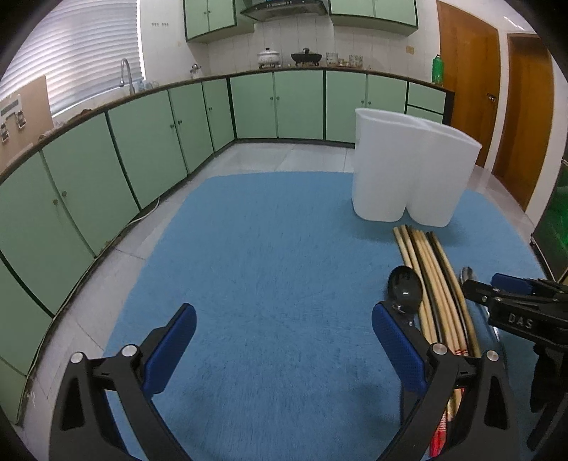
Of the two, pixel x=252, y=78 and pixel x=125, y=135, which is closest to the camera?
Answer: Pixel x=125, y=135
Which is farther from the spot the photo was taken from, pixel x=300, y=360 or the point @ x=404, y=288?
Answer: The point @ x=404, y=288
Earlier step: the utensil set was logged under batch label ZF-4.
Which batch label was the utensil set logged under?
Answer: The utensil set was logged under batch label ZF-4.
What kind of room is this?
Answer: A kitchen.
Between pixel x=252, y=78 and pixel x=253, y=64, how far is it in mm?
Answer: About 598 millimeters
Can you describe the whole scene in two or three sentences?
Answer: A black gripper reaches over a blue surface in a kitchen with green cabinets. On the right are a row of light and dark sticks, a dark utensil with a rounded end, and two white cup-like containers. Pots sit on the counter in the background.
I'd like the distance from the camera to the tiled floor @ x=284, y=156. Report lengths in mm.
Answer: About 1750 millimeters
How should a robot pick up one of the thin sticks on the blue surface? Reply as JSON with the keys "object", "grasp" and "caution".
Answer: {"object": "thin stick", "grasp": "pinch across its narrow width near the middle", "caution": "avoid bumping the neighbouring sticks"}
